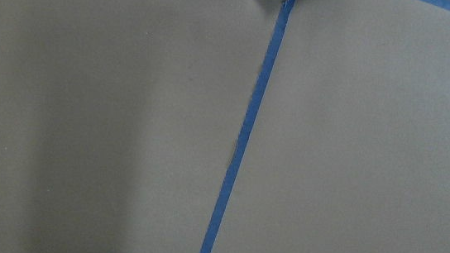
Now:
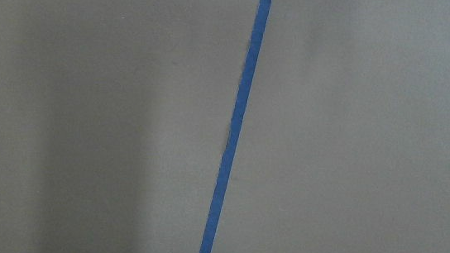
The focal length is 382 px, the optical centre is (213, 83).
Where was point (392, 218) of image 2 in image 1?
[378, 240]
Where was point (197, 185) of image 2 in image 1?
[201, 196]
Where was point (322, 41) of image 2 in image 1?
[327, 71]
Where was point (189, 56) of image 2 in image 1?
[205, 74]
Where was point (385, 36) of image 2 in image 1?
[385, 72]
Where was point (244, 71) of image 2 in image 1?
[254, 92]
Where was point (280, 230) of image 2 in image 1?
[275, 244]
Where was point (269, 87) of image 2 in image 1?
[276, 109]
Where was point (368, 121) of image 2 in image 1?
[363, 147]
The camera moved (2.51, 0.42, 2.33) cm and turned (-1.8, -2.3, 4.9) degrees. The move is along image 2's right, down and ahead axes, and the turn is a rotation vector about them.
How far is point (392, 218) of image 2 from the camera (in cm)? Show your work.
Match in image 1: (378, 240)
Lens distortion: small
With the camera's turn undone = (378, 240) rotated by (1.8, 2.3, -4.9) degrees = (407, 214)
Shift in x = 407 - 392 = 15 px
Pixels from centre = 407 - 213 = 194 px
Depth = (focal length × move right - pixels from centre × move ahead) / shift = (382 × 2.51 - 194 × 2.33) / 15 = (958.82 - 452.02) / 15 = 506.8 / 15 = 33.8 cm
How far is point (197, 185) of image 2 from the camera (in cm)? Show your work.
Match in image 1: (201, 196)
Lens distortion: small
With the camera's turn undone = (201, 196) rotated by (1.8, 2.3, -4.9) degrees = (225, 183)
Shift in x = 225 - 197 = 28 px
Pixels from centre = 225 - 213 = 12 px
Depth = (focal length × move right - pixels from centre × move ahead) / shift = (382 × 2.51 - 12 × 2.33) / 28 = (958.82 - 27.96) / 28 = 930.86 / 28 = 33.2 cm
